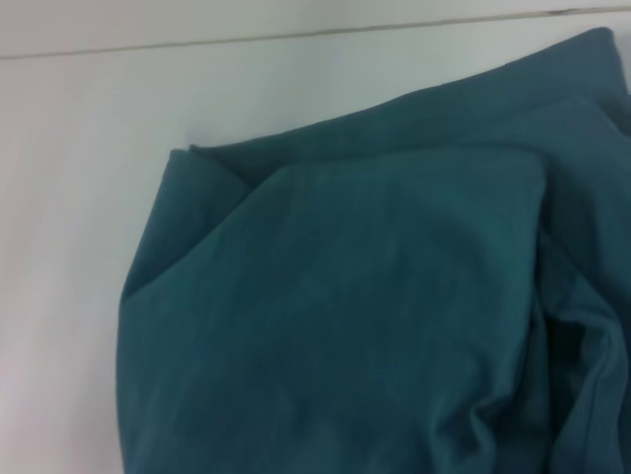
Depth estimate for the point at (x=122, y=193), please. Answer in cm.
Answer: About 44.4 centimetres
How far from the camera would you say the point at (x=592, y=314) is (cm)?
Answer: About 27.1 centimetres
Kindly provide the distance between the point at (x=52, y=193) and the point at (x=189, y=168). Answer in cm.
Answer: About 16.8 centimetres
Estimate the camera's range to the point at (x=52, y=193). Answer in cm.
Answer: About 48.2 centimetres
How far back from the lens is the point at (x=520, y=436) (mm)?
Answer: About 264 millimetres
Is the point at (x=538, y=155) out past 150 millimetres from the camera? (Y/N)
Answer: Y
